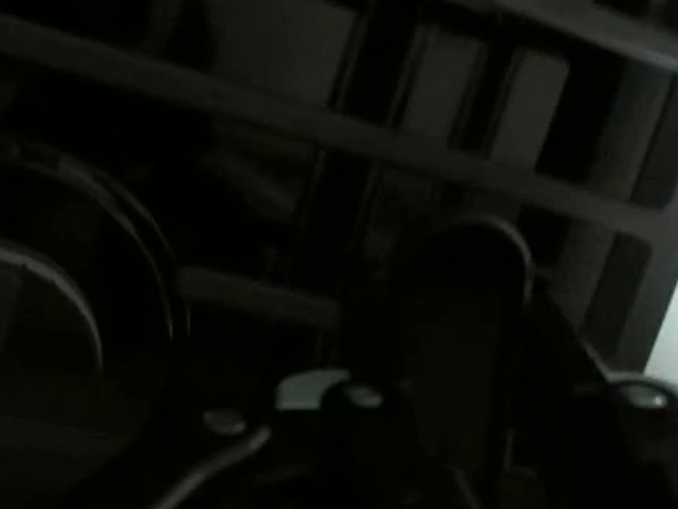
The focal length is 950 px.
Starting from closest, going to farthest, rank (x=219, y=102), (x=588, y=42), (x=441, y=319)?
(x=441, y=319) → (x=219, y=102) → (x=588, y=42)

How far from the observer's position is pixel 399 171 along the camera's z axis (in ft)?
0.90

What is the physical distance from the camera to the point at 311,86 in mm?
271

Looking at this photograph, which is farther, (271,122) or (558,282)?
(558,282)

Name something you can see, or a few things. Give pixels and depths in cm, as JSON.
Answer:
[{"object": "grates", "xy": [26, 43], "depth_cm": 22.5}]

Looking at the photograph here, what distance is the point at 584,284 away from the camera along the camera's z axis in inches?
11.91

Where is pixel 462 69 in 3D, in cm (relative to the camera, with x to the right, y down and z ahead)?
(3.6, -5.5, 28.2)

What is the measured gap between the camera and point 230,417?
4.81 inches

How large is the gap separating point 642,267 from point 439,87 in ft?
0.28

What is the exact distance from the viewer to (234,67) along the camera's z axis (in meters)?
0.27

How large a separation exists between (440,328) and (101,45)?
0.12 meters

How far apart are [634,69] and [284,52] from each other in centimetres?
10.8

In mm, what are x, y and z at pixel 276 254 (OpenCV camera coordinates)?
(-19, 0, 281)

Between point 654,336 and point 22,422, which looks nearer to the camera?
point 22,422

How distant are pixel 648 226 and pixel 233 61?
0.14 meters

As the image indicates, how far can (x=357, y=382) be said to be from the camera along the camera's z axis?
0.13 m

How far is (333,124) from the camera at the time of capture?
0.25 metres

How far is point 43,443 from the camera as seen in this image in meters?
0.25
